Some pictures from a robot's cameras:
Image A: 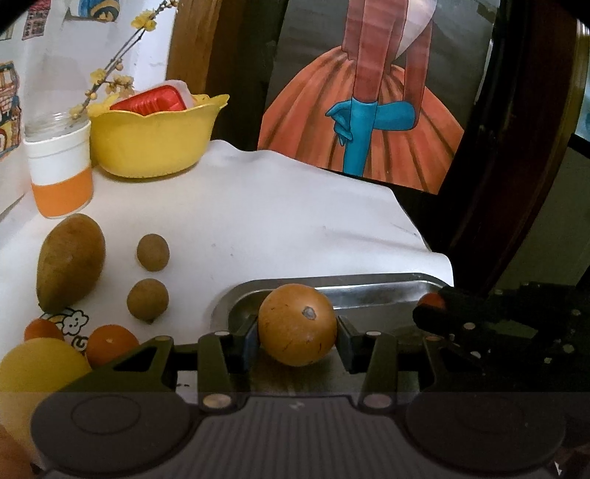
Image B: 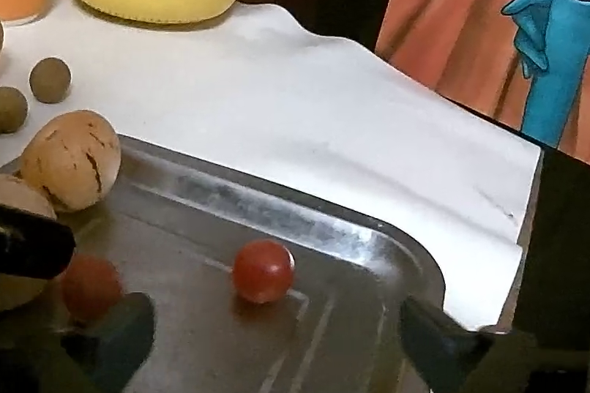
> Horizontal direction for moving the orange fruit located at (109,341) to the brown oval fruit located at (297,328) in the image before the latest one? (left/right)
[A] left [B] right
[B]
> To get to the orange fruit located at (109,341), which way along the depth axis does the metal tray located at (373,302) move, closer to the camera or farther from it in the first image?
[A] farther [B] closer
[B]
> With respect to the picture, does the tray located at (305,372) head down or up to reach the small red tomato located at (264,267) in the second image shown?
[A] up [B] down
[A]
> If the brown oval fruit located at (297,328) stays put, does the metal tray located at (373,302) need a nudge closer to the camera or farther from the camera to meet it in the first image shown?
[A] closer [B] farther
[A]
